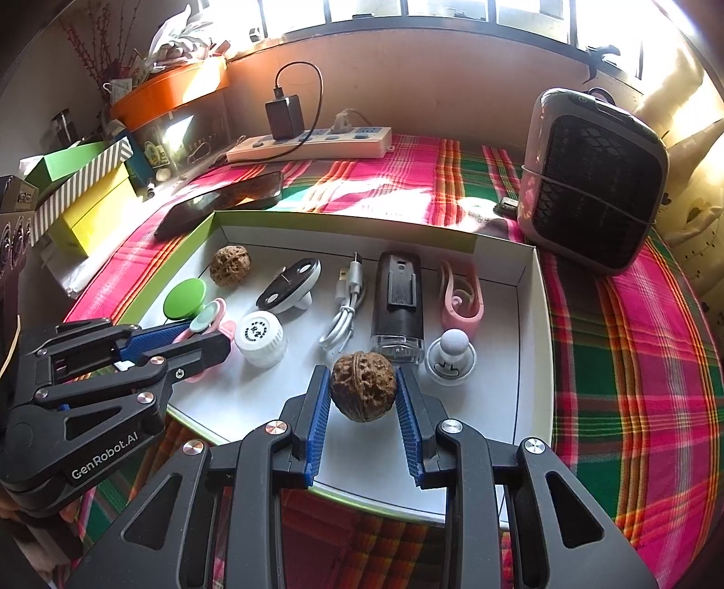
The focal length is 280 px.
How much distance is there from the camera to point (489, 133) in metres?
0.359

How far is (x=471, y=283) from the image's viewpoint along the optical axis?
0.150 meters

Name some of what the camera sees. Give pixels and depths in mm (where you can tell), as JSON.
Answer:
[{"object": "white cable", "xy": [345, 307]}, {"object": "walnut", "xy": [364, 387], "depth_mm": 104}, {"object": "pink holder", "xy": [459, 294], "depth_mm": 147}, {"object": "black oval case", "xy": [289, 285], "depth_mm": 156}, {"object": "white knob", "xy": [452, 350], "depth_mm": 111}]

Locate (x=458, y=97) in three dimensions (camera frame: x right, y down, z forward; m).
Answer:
(0.157, -0.330, 0.336)

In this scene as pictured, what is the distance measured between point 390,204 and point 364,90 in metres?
0.312

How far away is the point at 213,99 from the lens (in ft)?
1.298

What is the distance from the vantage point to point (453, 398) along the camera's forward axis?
12.7 cm

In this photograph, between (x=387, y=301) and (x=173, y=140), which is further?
(x=173, y=140)

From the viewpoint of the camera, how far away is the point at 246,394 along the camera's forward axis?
0.137 meters

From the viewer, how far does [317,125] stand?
449 millimetres

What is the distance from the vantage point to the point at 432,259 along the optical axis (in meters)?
0.172

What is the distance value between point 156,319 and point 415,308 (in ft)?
0.583

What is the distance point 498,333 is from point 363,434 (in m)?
0.093

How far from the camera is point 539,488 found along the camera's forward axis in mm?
47

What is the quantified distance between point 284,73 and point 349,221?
0.461 metres

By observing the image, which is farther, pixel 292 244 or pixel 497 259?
pixel 292 244

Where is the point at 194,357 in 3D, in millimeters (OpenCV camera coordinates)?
(-81, 26, 118)

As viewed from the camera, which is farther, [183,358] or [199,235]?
[199,235]
